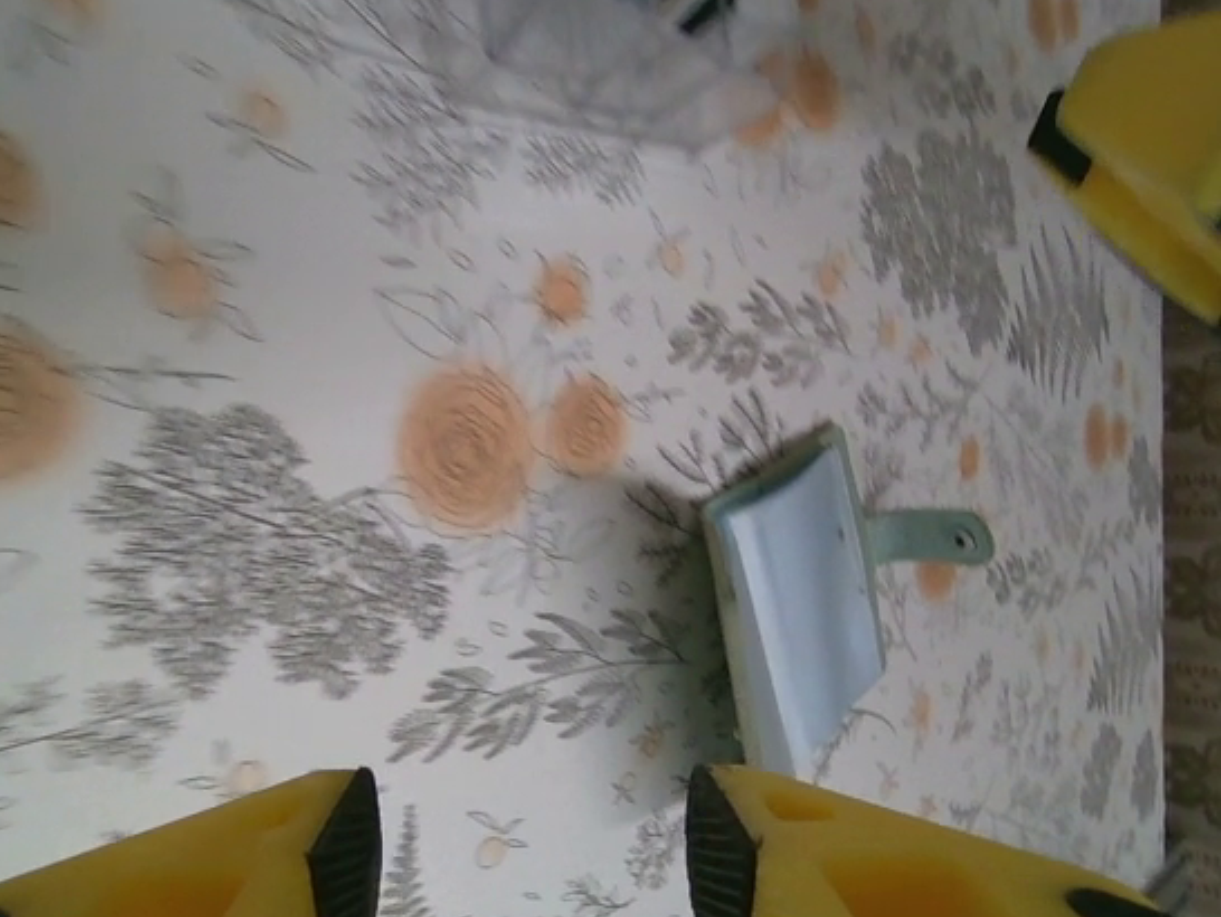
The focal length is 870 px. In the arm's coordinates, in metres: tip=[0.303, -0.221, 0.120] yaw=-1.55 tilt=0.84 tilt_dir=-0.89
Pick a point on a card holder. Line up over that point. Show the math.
Card holder: at (801, 596)
Spot straight below the gripper: (183, 671)
Offset right in the image ≈ 0.198 m
Offset up in the image ≈ 0.002 m
Image right, in the arm's axes = (cos(yaw), sin(yaw)) = (cos(-1.55), sin(-1.55)) = (0.021, -1.000)
Image up, in the arm's axes = (-sin(yaw), cos(yaw)) = (1.000, 0.021)
Move = offset right × image right + offset up × image up = 0.198 × (0.021, -1.000) + 0.002 × (1.000, 0.021) = (0.006, -0.198) m
Target = tip + move = (0.303, -0.221) + (0.006, -0.198) = (0.309, -0.419) m
Length of the move = √(0.006² + (-0.198)²) = 0.198 m
Lined up already (within 0.02 m)? 0.198 ≥ 0.02, so no
